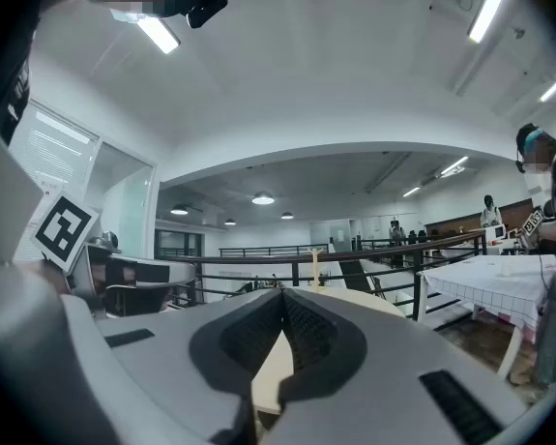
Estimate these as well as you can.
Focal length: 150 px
Hey, which is nearer the camera, the point at column 346, row 282 or the point at column 372, row 215? Format: JSON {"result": "point at column 346, row 282"}
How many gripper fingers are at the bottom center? There are two gripper fingers.
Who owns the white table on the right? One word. Unknown
depth check: the spot near column 316, row 266 vs the point at column 287, row 207, which is farther
Format: JSON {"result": "point at column 287, row 207"}
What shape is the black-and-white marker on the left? The marker is square.
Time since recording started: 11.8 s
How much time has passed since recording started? 11.8 seconds have passed since recording started.
